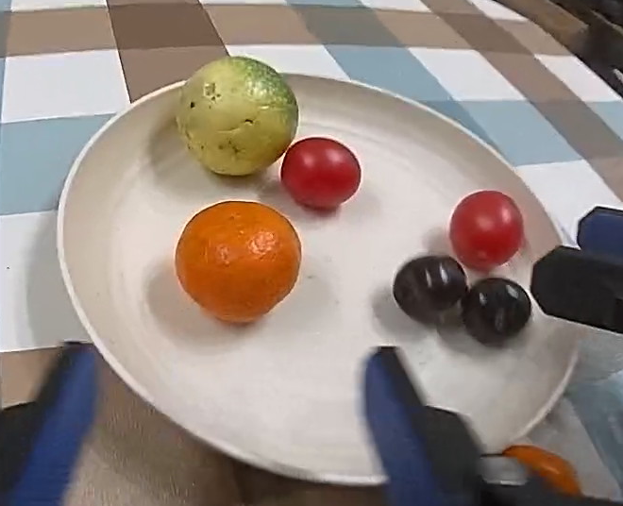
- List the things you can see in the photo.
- There is a cream plate holding a green-yellow fruit, an orange fruit, two small red fruits and two dark round fruits, with a checked cloth under it, another orange item at its edge and parts of a blue and black gripper.
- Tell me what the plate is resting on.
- A checked tablecloth
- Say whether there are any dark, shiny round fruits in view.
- Yes, there are dark, shiny round fruits in view.
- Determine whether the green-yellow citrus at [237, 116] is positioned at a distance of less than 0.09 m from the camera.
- no
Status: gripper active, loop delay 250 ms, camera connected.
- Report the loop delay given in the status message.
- The loop delay is 250 ms.
